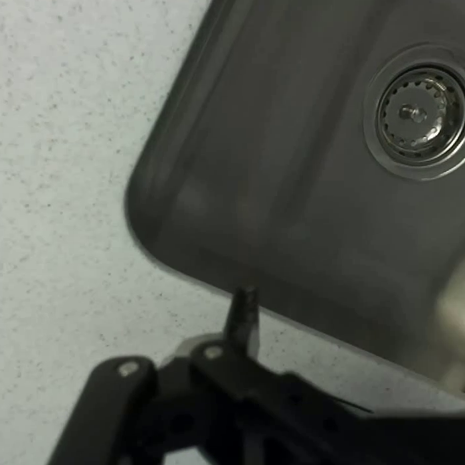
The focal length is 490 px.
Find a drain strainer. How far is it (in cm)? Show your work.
Pixel: (428, 97)
Edge pixels: (411, 178), (440, 47)
Apparent size = √((440 − 411)² + (178 − 47)²) = 134 px
Real size ≈ 11.4 cm
Distance from the camera = focal length × real size ÷ apparent size = 490 × 11.4 ÷ 134 = 41.7 cm
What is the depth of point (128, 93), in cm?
25.6
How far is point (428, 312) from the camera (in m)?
0.476
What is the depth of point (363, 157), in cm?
43.9
